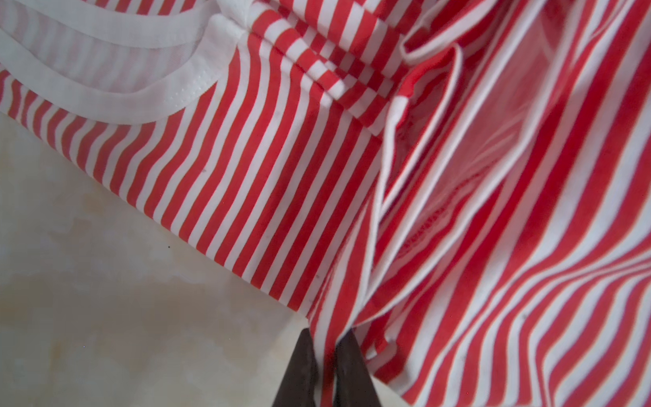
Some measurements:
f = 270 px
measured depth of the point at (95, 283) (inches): 5.4
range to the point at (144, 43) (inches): 4.5
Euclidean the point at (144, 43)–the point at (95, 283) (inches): 4.5
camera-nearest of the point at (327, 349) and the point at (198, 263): point at (327, 349)
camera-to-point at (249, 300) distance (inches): 5.2
